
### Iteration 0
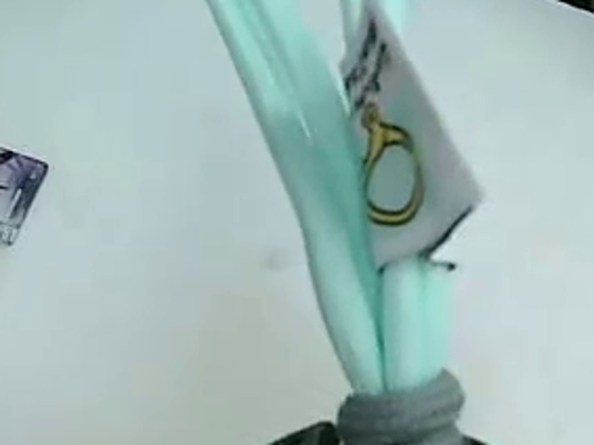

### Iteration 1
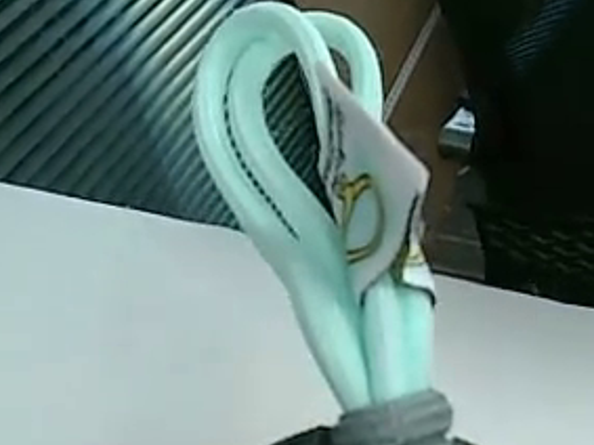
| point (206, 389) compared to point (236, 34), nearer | point (236, 34) |
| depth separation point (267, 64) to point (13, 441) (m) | 0.304 |
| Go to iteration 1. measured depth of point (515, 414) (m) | 0.407 |
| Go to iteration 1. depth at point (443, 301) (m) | 0.462 |
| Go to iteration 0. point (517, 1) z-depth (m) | 0.492 |
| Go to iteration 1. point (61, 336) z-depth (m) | 0.494 |
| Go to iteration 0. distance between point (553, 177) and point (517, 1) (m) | 0.114 |
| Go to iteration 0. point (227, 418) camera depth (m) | 0.393 |
